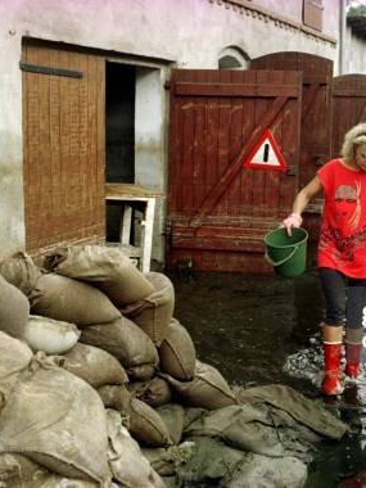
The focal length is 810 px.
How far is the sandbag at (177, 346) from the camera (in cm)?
427.7
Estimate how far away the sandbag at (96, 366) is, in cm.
366.4
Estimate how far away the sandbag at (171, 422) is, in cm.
414.8
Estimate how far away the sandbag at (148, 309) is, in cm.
414.5
